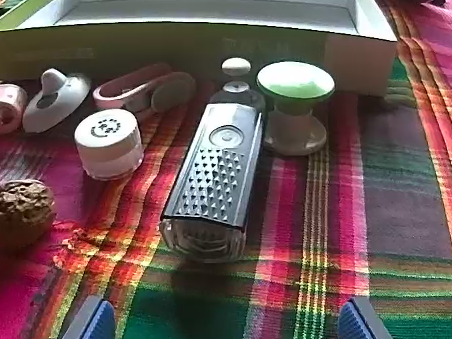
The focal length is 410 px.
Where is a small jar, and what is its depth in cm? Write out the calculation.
Position in the image: (107, 143)
Opposite edges: (78, 152), (140, 136)
Apparent size = sqrt((140 - 78)**2 + (152 - 136)**2) = 64 px
Real size ~ 2.6 cm
Distance from the camera = focal length * real size / apparent size = 410 * 2.6 / 64 = 16.7 cm
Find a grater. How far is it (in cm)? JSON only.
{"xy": [213, 179], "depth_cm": 13.5}
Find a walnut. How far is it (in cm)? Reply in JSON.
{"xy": [18, 213], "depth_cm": 12.9}
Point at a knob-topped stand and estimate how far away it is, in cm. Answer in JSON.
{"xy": [296, 105], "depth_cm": 16.3}
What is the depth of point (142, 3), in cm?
31.1
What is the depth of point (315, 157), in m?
0.177
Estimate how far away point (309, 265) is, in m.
0.138
